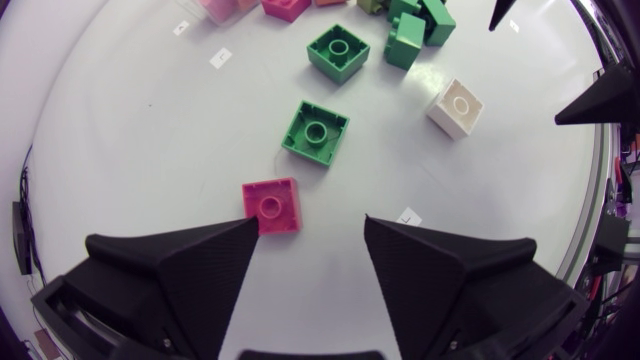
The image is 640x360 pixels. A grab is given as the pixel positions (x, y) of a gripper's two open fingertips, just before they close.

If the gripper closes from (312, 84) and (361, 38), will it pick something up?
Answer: Yes

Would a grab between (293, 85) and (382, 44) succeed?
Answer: No

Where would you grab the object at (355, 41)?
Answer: [[312, 93], [359, 32]]

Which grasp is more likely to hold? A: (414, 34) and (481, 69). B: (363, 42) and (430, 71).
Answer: B

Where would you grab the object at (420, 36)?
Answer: [[373, 36], [427, 58]]

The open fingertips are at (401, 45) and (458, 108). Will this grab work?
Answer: No

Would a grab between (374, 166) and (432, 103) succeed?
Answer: No

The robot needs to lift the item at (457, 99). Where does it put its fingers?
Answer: [[424, 88], [474, 137]]

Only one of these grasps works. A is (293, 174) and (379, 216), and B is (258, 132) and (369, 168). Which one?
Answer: B

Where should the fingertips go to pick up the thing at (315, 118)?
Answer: [[280, 124], [355, 154]]

